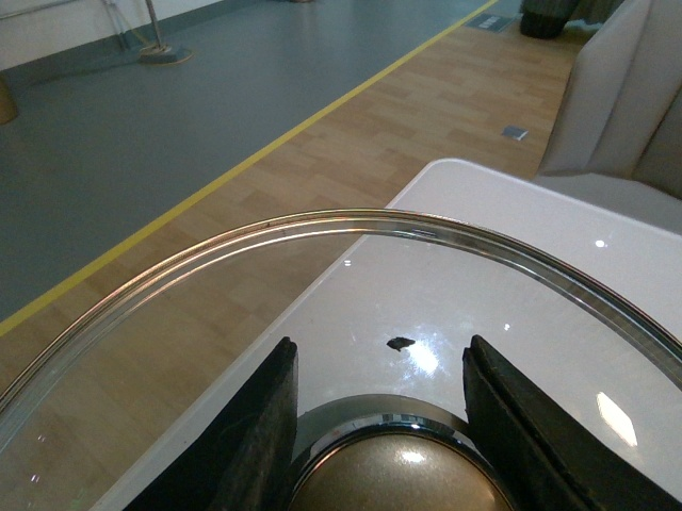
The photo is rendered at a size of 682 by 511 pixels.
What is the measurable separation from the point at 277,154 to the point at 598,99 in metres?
1.39

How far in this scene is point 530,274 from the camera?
0.539ft

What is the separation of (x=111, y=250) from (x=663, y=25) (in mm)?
1750

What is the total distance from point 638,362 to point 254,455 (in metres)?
0.14

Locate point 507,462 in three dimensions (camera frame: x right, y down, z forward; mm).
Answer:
(31, 38, 78)

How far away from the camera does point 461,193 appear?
2.026ft

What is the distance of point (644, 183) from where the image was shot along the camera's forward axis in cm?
113.1

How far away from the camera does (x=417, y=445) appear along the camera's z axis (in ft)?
0.25

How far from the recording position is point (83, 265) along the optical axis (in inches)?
58.85

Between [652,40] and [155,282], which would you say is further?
[652,40]

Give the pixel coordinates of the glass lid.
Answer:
(213,318)

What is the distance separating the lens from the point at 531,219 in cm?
57.9

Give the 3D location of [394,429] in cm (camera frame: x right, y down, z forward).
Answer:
(1.0, 3.1, 7.7)

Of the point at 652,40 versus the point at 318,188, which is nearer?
the point at 652,40

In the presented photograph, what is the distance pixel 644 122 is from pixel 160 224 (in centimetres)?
161.8

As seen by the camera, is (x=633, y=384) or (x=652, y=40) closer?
(x=633, y=384)

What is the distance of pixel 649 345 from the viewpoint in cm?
14.4

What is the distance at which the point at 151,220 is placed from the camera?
5.449ft

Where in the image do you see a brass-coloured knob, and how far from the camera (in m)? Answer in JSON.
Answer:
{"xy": [401, 479], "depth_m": 0.072}
